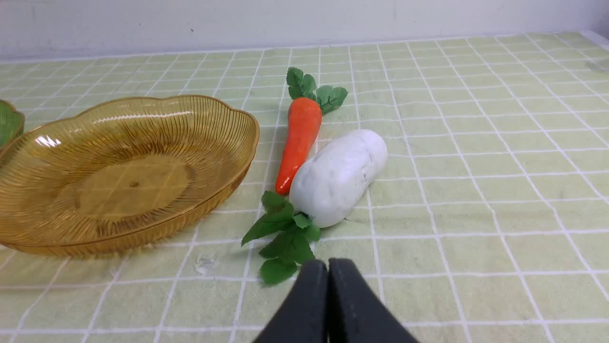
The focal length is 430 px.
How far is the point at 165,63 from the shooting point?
720 mm

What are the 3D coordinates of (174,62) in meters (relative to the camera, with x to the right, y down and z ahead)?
(-0.232, -0.195, 0.722)

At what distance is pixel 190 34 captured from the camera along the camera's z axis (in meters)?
0.745

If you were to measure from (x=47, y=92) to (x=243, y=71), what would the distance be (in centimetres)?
29.3

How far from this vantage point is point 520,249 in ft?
1.065

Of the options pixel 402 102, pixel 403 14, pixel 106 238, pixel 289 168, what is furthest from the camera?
pixel 403 14

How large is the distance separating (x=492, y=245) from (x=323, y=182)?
137mm

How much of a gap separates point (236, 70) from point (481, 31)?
1.363 ft

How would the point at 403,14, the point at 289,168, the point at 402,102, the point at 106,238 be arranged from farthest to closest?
the point at 403,14, the point at 402,102, the point at 289,168, the point at 106,238

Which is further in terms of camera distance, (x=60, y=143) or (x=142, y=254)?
(x=60, y=143)

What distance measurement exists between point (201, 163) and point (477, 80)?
1.254 ft

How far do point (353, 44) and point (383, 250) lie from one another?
0.500 m

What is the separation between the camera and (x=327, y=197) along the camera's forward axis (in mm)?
326

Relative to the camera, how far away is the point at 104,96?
2.031 ft

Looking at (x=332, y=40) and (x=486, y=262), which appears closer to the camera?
(x=486, y=262)

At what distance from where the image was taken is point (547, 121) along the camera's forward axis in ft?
1.569

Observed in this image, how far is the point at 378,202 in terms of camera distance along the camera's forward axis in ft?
1.243

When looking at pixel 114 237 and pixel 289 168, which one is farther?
pixel 289 168

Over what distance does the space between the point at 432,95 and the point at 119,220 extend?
0.392 meters

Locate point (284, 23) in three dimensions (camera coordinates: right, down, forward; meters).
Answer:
(-0.050, -0.264, 0.731)

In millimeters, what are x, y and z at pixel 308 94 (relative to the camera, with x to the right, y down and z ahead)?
(-6, -100, 505)

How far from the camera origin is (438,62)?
2.124 feet

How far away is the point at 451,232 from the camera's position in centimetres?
34.3
